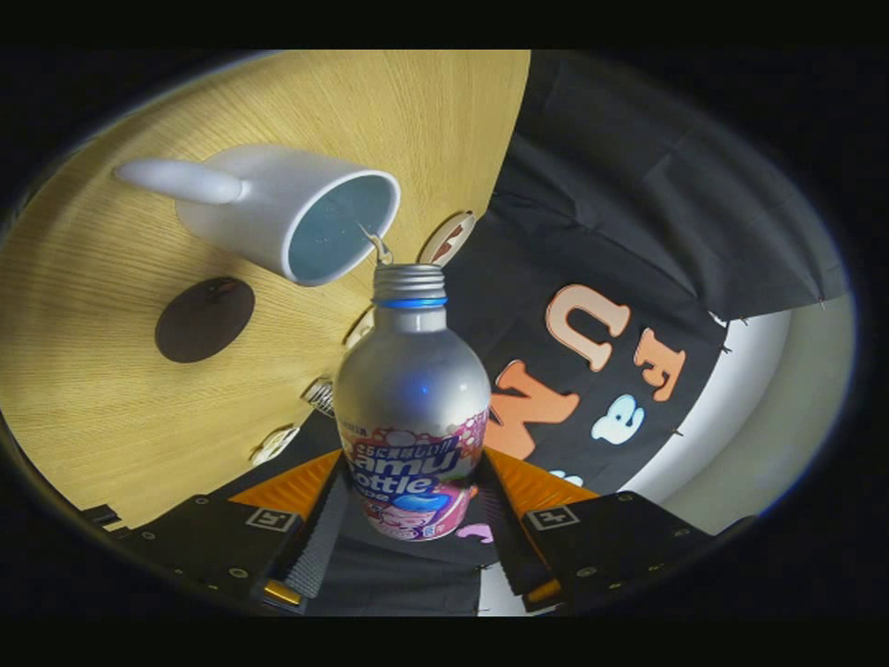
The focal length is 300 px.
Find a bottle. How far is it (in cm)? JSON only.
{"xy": [411, 408], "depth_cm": 10.3}
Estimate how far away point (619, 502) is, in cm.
6.5
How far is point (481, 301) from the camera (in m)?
0.807
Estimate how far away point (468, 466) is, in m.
0.121
